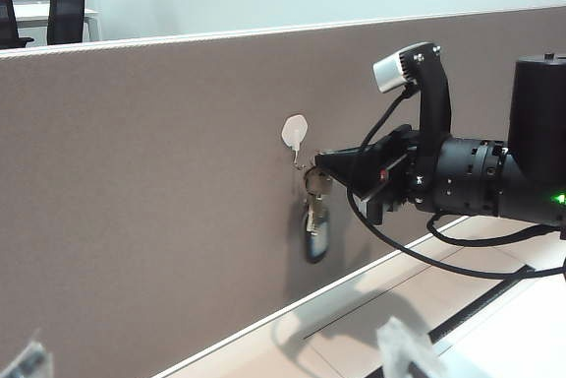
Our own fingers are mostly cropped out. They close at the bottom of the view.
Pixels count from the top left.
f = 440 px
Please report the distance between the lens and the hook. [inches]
roughly 17 inches
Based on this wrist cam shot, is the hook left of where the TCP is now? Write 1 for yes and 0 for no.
0
